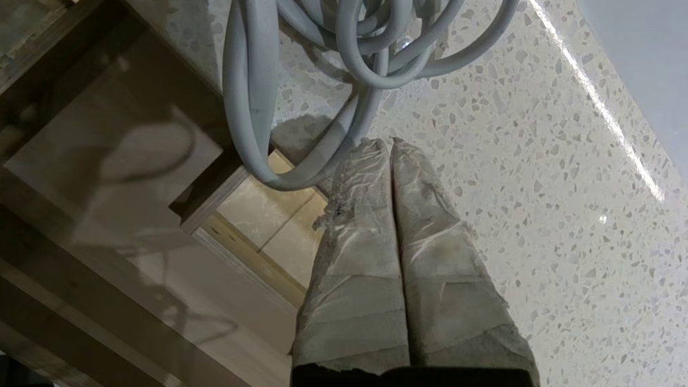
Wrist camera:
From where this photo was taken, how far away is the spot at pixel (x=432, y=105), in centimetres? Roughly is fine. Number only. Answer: 18
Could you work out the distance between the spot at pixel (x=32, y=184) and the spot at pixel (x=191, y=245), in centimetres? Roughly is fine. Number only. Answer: 24
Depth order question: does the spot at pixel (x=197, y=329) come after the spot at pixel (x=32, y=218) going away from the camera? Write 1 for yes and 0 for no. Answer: 1
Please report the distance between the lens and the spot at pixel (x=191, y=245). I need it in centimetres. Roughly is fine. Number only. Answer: 72
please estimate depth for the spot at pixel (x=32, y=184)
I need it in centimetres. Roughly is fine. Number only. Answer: 63
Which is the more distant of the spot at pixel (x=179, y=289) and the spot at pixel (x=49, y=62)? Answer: spot at pixel (x=179, y=289)
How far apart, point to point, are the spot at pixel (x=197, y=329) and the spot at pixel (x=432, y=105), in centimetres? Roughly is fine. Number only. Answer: 69
